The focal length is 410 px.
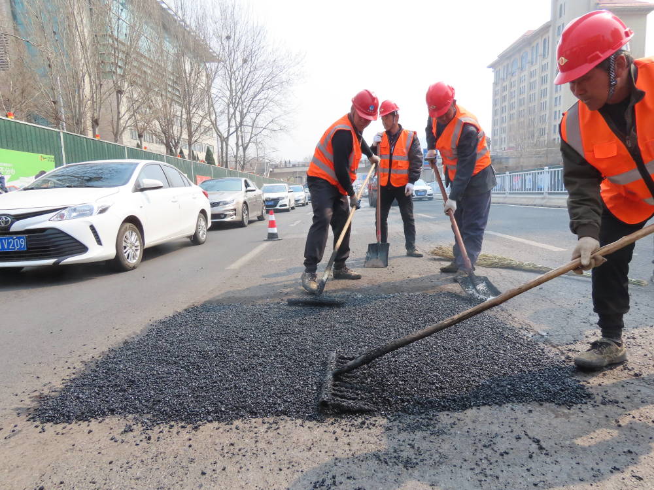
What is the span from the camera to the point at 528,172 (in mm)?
19031

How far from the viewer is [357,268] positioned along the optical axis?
5277 millimetres

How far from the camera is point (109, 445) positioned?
1758 mm

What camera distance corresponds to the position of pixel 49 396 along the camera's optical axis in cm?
220

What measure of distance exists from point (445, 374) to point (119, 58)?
61.0 ft

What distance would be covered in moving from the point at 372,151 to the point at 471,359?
3774 millimetres

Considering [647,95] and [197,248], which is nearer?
[647,95]

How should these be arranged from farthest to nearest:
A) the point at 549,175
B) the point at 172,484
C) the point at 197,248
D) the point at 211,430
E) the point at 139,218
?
the point at 549,175
the point at 197,248
the point at 139,218
the point at 211,430
the point at 172,484

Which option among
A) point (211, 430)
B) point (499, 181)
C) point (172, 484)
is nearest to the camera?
point (172, 484)

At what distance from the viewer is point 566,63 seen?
197 cm

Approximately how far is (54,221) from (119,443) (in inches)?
154

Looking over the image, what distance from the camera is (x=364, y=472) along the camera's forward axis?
1544 millimetres

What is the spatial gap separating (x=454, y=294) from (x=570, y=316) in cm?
93

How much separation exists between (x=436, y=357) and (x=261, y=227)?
9.85 m

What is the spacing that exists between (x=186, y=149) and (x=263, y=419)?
46376 mm

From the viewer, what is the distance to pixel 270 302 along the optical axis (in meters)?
3.79

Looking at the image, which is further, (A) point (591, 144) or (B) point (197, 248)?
(B) point (197, 248)

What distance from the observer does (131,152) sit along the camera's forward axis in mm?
14438

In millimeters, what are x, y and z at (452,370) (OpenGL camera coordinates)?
(680, -684, -2238)

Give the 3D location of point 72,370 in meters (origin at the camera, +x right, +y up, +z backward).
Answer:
(-1.55, -0.76, -2.51)

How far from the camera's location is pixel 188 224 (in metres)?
7.54

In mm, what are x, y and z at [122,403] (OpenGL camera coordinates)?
(-1020, -792, -2057)
